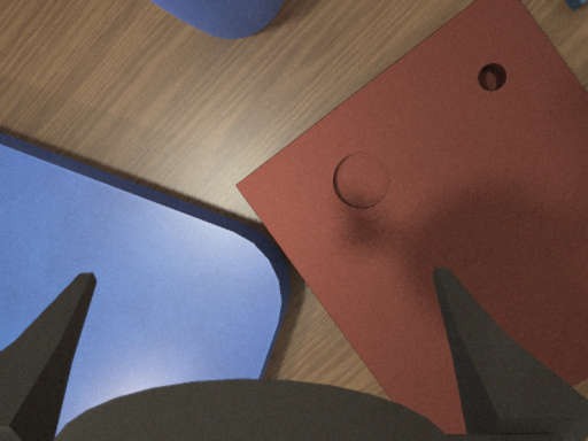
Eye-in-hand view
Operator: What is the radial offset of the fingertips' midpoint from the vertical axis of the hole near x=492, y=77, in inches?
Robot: roughly 4.7 inches
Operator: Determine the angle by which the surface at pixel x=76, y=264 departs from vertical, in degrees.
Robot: roughly 90 deg
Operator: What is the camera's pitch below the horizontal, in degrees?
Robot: roughly 78 deg
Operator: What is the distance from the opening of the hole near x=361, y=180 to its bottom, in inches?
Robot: roughly 0.2 inches
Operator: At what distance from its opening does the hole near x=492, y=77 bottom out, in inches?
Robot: roughly 0.9 inches
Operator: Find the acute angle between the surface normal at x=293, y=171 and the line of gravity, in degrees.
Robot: roughly 0 deg
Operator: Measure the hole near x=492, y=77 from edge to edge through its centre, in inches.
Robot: roughly 0.6 inches
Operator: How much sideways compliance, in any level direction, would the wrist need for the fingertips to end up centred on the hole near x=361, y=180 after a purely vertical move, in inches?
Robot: roughly 1.1 inches
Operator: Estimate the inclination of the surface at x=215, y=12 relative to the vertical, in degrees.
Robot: roughly 1 deg
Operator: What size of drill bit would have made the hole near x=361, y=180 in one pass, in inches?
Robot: roughly 1.3 inches
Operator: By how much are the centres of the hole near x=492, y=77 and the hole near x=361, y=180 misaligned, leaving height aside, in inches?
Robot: roughly 3.6 inches
